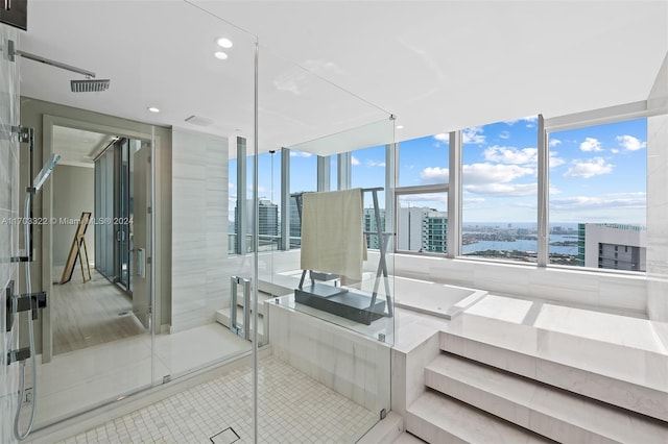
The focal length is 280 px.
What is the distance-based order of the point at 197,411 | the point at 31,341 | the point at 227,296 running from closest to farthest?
the point at 31,341 < the point at 197,411 < the point at 227,296

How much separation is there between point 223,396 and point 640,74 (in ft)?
12.7

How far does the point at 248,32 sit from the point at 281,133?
63 centimetres

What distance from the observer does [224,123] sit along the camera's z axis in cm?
232

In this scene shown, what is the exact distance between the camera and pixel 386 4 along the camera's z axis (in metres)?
1.39

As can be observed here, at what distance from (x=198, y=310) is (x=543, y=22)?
3.08m

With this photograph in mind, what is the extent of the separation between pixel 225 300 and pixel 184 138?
4.72ft

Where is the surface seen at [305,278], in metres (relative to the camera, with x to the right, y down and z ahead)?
(-0.22, 0.44, 2.21)

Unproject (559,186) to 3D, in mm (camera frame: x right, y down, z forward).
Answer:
(2697, -430, 3389)

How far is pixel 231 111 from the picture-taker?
7.38 feet

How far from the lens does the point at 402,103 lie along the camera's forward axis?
2.55m

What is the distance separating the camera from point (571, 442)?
4.93ft

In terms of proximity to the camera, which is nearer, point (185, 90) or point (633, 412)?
point (633, 412)

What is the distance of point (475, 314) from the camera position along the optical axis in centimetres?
268

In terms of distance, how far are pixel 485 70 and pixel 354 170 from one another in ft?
3.79

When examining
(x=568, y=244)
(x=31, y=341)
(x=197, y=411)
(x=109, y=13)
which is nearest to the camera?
(x=109, y=13)

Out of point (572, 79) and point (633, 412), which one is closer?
point (633, 412)

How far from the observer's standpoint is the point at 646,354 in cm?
187

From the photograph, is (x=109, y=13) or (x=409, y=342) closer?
(x=109, y=13)

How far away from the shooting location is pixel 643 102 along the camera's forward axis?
278cm

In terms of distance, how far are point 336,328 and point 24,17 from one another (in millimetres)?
2062

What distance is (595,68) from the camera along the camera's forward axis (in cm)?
200

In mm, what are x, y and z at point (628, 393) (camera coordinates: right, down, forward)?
(1604, 934, 1545)
